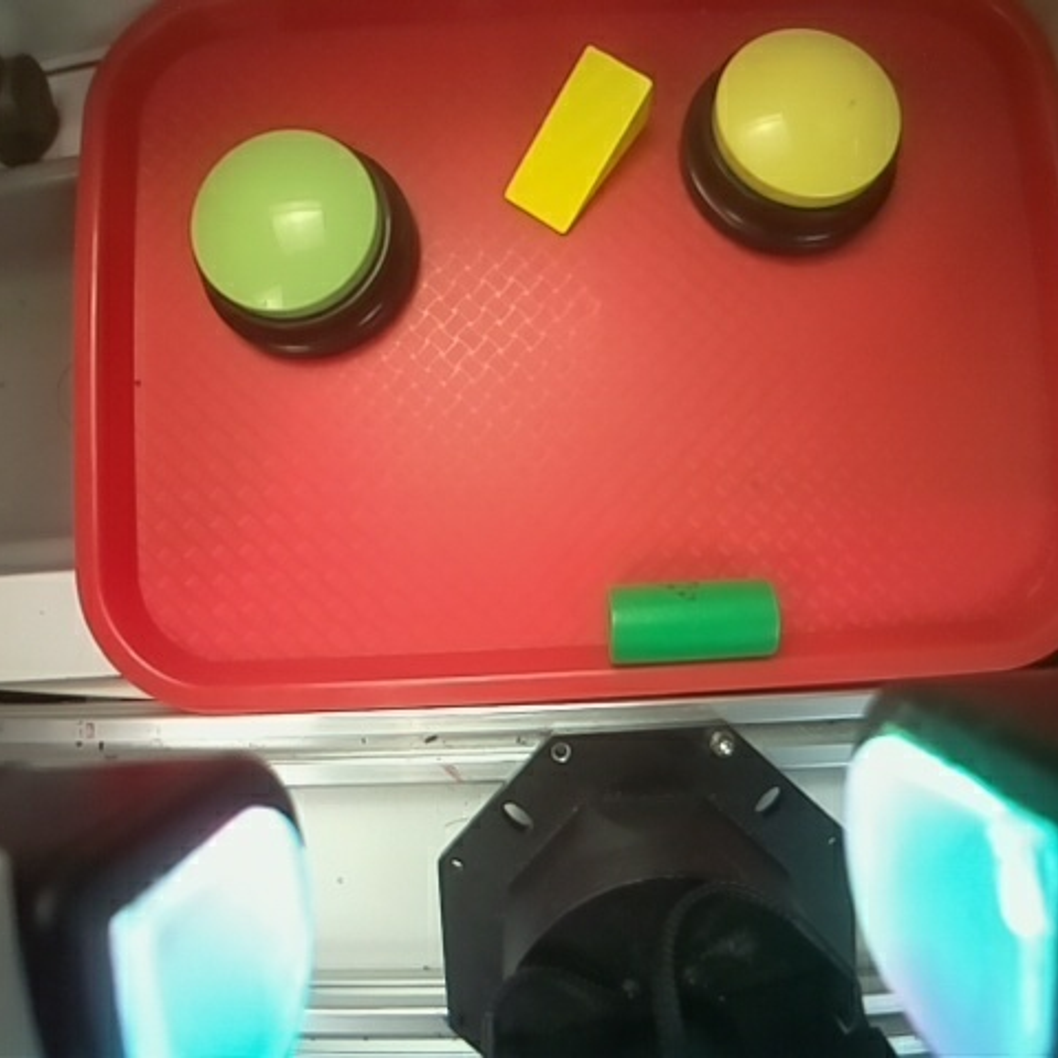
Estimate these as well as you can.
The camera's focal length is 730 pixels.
Distance of the wedge from the lens in mm?
279
Please give distance of the yellow button located at column 805, row 117 from the wedge located at column 580, row 139. (Unit: mm)
85
How far away from the viewer does the yellow button sit in mm?
256
Quick check: width of the wedge in mm?
33
